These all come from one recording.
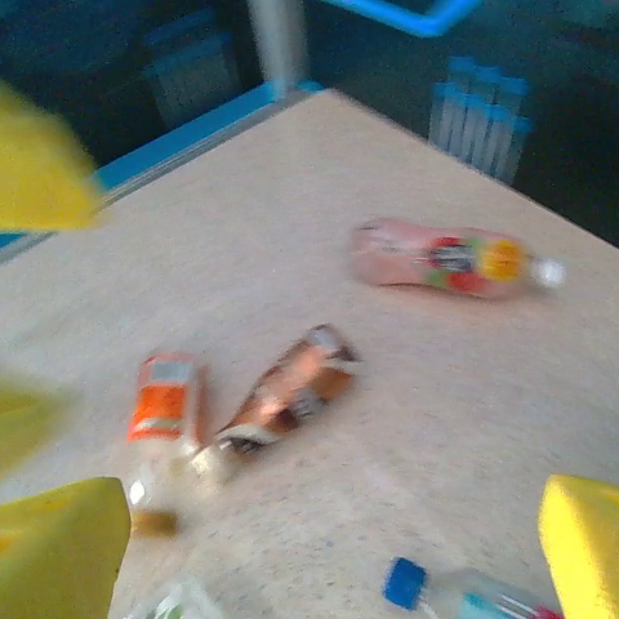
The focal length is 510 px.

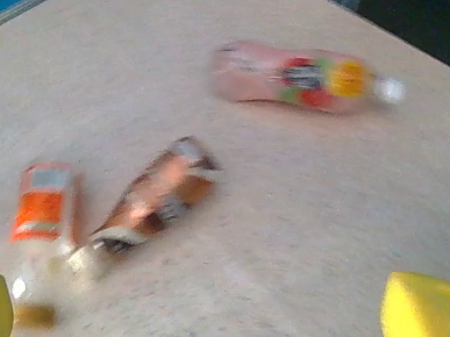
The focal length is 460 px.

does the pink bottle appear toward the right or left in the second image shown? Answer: right
